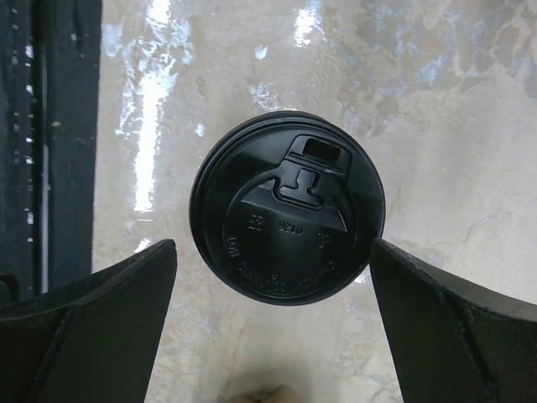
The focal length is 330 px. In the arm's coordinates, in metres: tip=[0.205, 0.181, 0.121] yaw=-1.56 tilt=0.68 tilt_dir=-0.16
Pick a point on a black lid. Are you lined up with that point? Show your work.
Black lid: pixel (288, 205)
Where the gripper would land if lowered vertically: (272, 246)
Error right in the picture ≈ 0.006 m
Error up in the picture ≈ 0.020 m
Picture right, in the arm's axes = (cos(yaw), sin(yaw)) = (cos(-1.56), sin(-1.56)) = (0.011, -1.000)
Picture up, in the arm's axes = (-sin(yaw), cos(yaw)) = (1.000, 0.011)
Move = error right × picture right + error up × picture up = 0.006 × (0.011, -1.000) + 0.020 × (1.000, 0.011) = (0.020, -0.006) m
New position = tip + move = (0.205, 0.181) + (0.020, -0.006) = (0.225, 0.175) m
Length of the move = √(0.020² + (-0.006)²) = 0.021 m
Lined up (within 0.02 m)? 0.021 ≥ 0.02, so no
